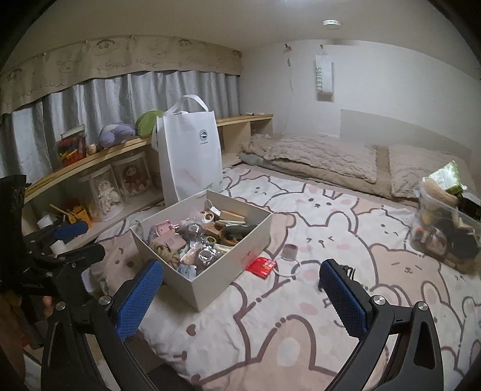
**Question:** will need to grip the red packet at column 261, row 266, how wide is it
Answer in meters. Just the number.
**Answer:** 0.056

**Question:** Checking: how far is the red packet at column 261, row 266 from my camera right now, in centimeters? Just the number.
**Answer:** 47.6

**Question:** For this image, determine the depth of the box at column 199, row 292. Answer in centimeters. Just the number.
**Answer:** 33.3

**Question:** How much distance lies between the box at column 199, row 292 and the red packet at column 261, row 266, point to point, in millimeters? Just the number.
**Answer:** 198

